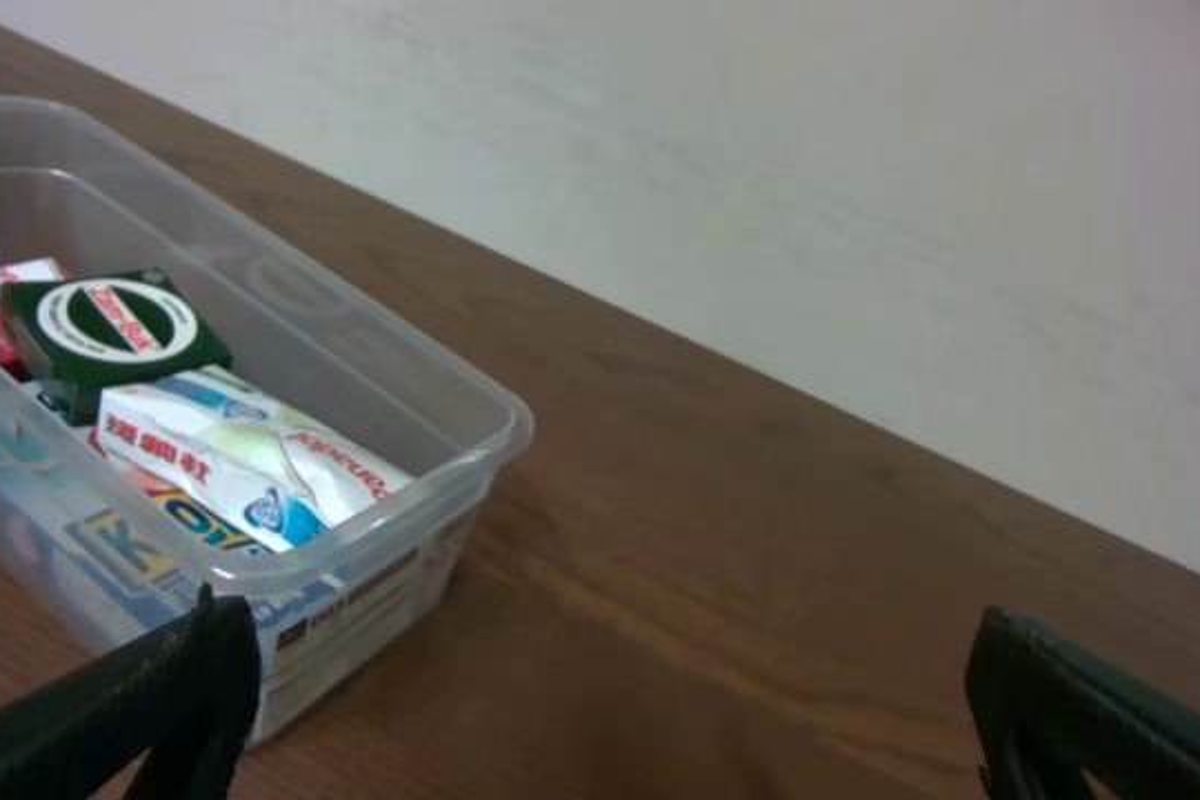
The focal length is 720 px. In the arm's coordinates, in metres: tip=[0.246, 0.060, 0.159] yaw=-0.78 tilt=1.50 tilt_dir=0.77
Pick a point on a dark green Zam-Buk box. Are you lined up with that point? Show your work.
Dark green Zam-Buk box: at (107, 332)
Spot straight below the gripper: below the image
Gap right in the image ~ -0.188 m
Gap up in the image ~ 0.202 m
Image right, in the arm's axes = (cos(yaw), sin(yaw)) = (cos(-0.78), sin(-0.78)) = (0.711, -0.703)
Image up, in the arm's axes = (-sin(yaw), cos(yaw)) = (0.703, 0.711)
Move = gap right * image right + gap up * image up = -0.188 * (0.711, -0.703) + 0.202 * (0.703, 0.711) = (0.008, 0.276) m
Target = tip + move = (0.246, 0.060) + (0.008, 0.276) = (0.254, 0.336) m
Distance to move = sqrt(0.008**2 + 0.276**2) = 0.276 m
Lined up (within 0.02 m)? 0.276 >= 0.02, so no
